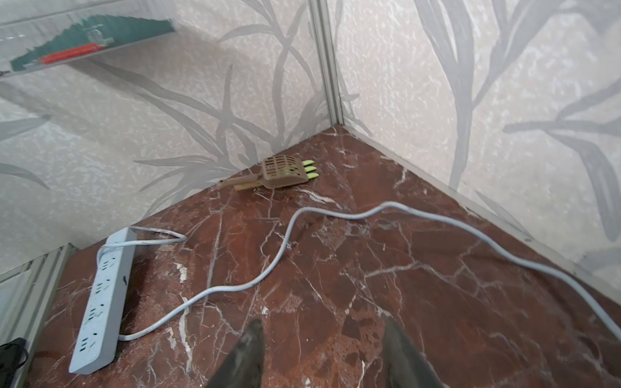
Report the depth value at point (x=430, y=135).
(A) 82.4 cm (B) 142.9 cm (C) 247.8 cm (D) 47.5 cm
D
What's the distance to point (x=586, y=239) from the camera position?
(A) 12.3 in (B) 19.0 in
A
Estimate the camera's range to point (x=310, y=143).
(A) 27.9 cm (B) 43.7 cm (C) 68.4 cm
C
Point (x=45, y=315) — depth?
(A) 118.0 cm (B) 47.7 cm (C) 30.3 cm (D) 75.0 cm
B
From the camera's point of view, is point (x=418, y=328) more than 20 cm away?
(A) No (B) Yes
B
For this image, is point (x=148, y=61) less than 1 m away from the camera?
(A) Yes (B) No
A
